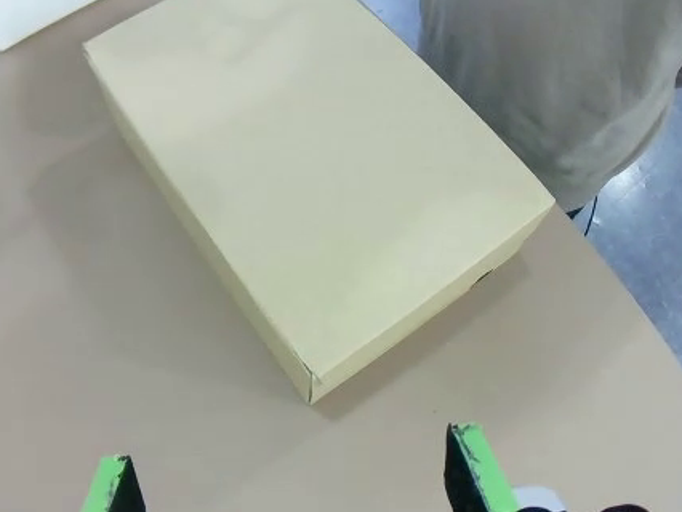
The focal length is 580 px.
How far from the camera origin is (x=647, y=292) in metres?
1.30

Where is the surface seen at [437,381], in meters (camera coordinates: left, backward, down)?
(-0.076, -0.441, 0.096)

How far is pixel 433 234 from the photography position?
358mm

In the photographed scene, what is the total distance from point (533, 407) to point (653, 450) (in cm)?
11.1

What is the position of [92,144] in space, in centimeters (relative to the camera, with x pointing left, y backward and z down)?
(24.8, -54.4, -11.3)

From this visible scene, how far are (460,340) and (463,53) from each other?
0.28 metres

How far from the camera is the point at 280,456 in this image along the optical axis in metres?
0.43

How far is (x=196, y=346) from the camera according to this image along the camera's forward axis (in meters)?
0.47

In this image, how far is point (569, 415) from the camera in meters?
0.42

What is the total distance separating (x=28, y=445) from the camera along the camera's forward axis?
0.44 meters

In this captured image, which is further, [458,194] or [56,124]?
[56,124]

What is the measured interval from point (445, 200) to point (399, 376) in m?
0.15

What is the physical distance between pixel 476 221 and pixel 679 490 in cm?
28.4

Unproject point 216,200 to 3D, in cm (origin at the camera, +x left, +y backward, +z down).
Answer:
(8.1, -37.7, -3.7)

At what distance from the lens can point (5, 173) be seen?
0.54 m

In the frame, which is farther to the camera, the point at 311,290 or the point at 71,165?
the point at 71,165

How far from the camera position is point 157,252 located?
1.630 ft

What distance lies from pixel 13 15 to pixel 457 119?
0.49 meters

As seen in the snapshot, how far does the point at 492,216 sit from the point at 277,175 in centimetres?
14.0

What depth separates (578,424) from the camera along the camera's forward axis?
0.42 m
